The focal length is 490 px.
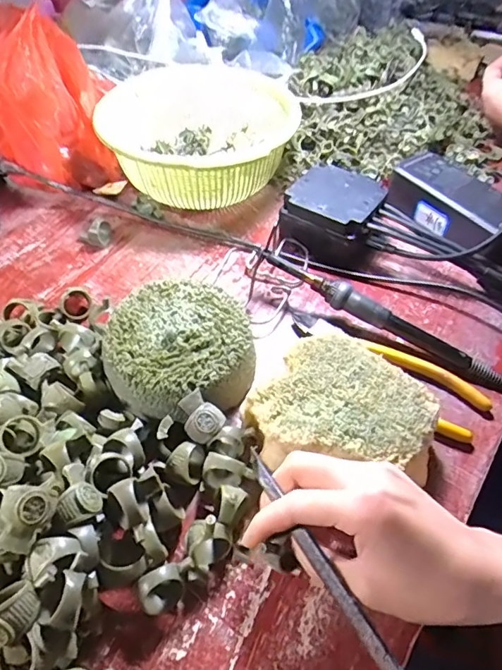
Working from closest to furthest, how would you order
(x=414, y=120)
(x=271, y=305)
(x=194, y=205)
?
(x=271, y=305)
(x=194, y=205)
(x=414, y=120)

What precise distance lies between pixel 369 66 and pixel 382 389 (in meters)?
0.427

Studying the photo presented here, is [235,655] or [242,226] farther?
[242,226]

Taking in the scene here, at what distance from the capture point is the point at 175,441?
0.320 metres

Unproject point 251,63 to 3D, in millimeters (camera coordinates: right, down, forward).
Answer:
(0, -333, 607)

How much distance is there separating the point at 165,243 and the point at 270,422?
0.798ft

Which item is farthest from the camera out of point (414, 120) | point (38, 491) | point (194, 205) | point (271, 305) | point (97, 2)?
point (97, 2)

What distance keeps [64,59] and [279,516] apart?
481 mm

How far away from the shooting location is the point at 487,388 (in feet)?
1.204

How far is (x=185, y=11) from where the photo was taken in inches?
25.43

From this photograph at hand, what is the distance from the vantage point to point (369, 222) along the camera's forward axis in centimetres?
43.6

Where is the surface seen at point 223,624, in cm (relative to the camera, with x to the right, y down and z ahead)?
(-1.5, 15.6, 26.6)

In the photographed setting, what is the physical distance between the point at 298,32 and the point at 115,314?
0.522m

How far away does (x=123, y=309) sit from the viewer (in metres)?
0.354

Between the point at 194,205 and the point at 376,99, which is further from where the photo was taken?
the point at 376,99

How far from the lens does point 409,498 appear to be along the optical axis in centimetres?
23.7

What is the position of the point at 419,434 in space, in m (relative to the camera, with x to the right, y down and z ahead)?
(0.101, 0.060, 0.297)

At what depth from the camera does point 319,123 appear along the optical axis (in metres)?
0.542

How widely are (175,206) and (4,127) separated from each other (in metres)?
0.173

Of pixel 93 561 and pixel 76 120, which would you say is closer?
pixel 93 561

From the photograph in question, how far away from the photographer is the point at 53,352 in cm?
38.3

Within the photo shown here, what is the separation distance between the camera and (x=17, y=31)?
400 mm

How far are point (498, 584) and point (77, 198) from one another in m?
0.485
